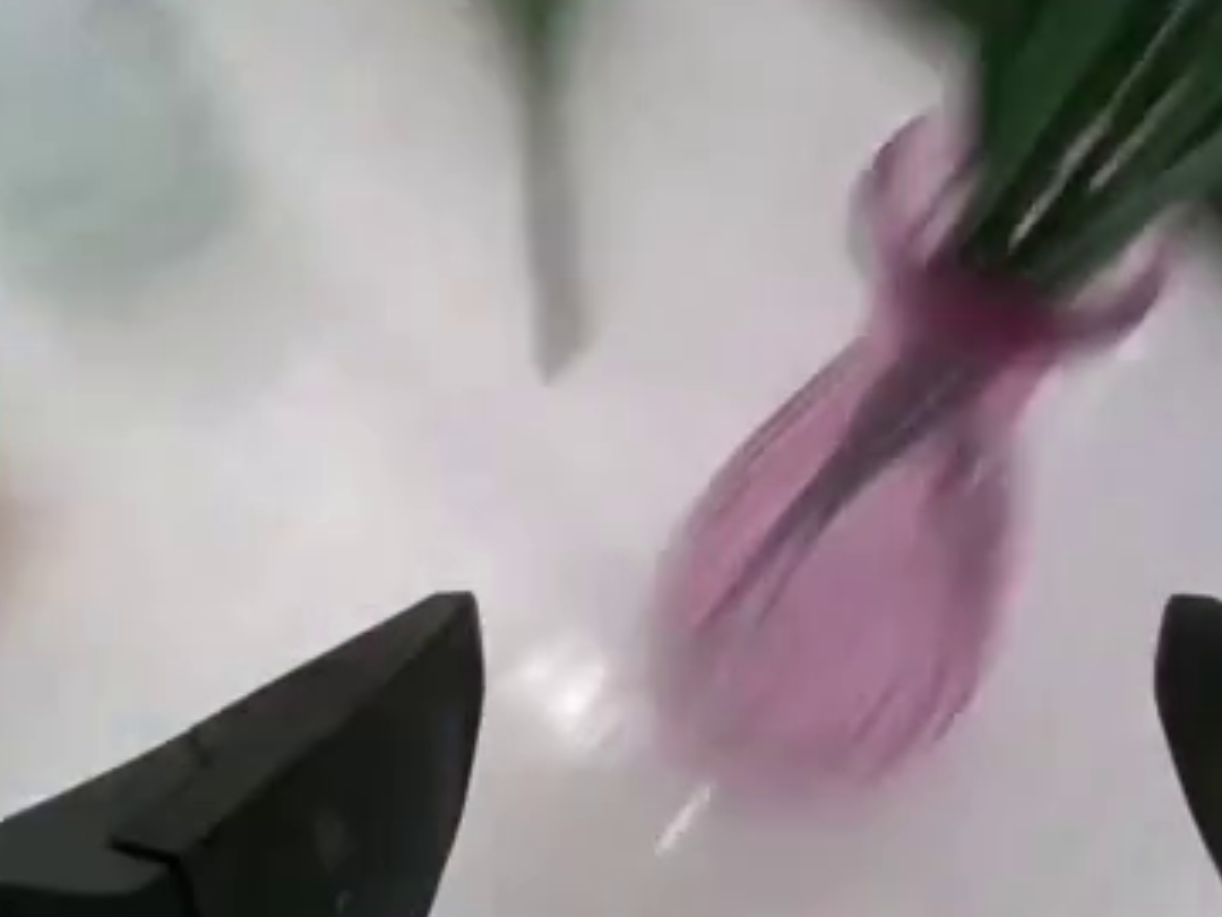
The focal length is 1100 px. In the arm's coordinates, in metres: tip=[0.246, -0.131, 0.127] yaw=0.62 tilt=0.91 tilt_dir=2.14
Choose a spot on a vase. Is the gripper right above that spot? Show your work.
Vase: pixel (833, 579)
Spot straight below the gripper: (732, 890)
Error right in the picture ~ 0.023 m
Error up in the picture ~ 0.071 m
Picture right, in the arm's axes = (cos(yaw), sin(yaw)) = (cos(0.62), sin(0.62)) = (0.814, 0.581)
Picture up, in the arm's axes = (-sin(yaw), cos(yaw)) = (-0.581, 0.814)
Move = error right * picture right + error up * picture up = 0.023 * (0.814, 0.581) + 0.071 * (-0.581, 0.814) = (-0.023, 0.071) m
New position = tip + move = (0.246, -0.131) + (-0.023, 0.071) = (0.223, -0.060) m
Length of the move = sqrt((-0.023)**2 + 0.071**2) = 0.075 m
Lined up (within 0.02 m)? 0.075 >= 0.02, so no
